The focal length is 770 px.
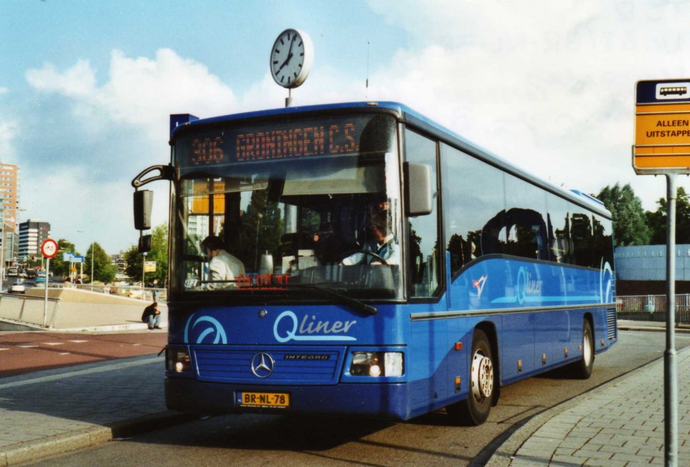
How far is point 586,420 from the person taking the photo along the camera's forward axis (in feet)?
26.1

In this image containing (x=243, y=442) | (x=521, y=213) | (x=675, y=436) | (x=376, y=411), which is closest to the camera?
(x=675, y=436)

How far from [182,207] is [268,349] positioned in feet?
5.46

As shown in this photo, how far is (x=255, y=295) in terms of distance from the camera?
6781 mm

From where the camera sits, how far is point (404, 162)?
6.70m

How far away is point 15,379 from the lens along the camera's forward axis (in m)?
12.8

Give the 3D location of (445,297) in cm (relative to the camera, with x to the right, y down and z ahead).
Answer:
(98, 62, 746)

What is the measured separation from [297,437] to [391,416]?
1804mm

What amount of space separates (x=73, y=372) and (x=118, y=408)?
16.1 feet

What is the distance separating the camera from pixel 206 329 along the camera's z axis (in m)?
7.02

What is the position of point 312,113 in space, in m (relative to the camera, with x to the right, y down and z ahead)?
(-0.29, -1.07, 6.83)

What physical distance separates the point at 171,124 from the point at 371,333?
5.32 meters

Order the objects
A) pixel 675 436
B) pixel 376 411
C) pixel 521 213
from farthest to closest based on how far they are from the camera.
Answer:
pixel 521 213, pixel 376 411, pixel 675 436

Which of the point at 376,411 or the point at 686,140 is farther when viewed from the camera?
the point at 376,411

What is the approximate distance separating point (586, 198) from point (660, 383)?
4728mm

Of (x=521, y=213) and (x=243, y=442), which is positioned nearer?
(x=243, y=442)

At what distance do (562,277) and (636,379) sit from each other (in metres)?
1.94

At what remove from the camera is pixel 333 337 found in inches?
257

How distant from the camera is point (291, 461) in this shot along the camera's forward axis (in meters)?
6.60

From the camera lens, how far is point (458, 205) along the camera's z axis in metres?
8.16

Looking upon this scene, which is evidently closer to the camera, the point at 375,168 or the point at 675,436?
the point at 675,436

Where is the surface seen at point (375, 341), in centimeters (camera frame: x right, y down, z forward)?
(25, 91, 645)

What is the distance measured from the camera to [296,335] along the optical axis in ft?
21.8
